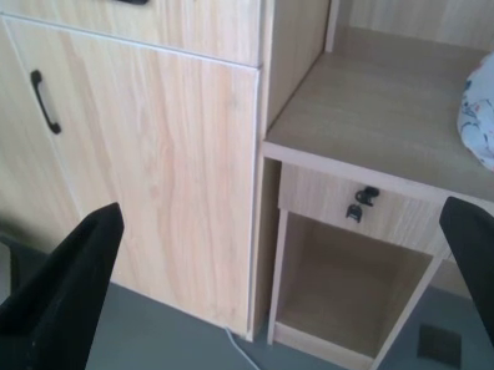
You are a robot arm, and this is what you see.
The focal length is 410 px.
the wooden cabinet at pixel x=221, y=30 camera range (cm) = 53.5
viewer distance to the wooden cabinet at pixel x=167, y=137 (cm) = 70.8
